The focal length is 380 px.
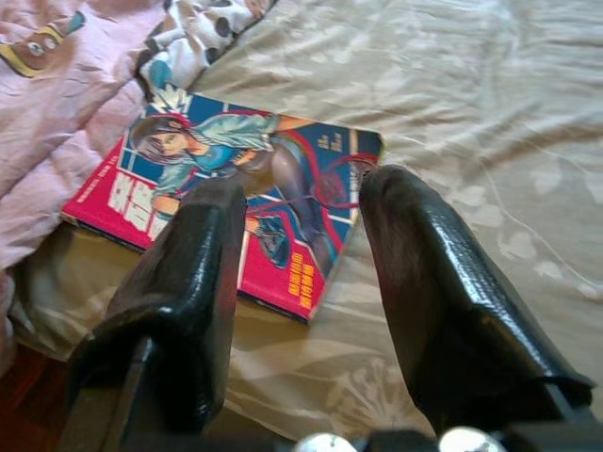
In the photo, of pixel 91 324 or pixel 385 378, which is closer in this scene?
pixel 385 378

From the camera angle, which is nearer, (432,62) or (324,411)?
(324,411)

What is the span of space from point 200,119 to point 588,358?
12.92 inches

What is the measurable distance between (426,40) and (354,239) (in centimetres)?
24.8

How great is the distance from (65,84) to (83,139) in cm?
5.5

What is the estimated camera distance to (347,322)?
0.786 ft

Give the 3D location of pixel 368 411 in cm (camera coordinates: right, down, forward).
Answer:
(4.3, 11.5, 22.4)

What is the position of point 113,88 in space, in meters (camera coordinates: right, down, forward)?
(-0.163, -0.118, 0.330)

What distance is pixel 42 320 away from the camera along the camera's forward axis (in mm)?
289

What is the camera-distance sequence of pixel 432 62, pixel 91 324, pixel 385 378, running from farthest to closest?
pixel 432 62 → pixel 91 324 → pixel 385 378

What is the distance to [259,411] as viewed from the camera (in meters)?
0.243

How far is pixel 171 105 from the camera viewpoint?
339mm

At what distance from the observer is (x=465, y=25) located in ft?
1.282

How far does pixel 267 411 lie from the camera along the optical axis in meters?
0.241

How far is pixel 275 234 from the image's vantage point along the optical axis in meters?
0.264

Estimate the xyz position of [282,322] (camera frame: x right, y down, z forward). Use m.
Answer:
(-0.011, 0.066, 0.245)

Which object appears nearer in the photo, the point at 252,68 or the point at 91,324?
the point at 91,324

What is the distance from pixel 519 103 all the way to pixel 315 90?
18.2 cm

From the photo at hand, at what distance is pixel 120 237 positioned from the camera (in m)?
0.273

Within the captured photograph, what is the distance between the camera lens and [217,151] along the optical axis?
0.311 meters

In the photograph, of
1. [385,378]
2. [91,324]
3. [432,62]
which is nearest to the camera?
[385,378]

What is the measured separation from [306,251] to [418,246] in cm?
19.1

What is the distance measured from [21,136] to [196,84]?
6.09 inches
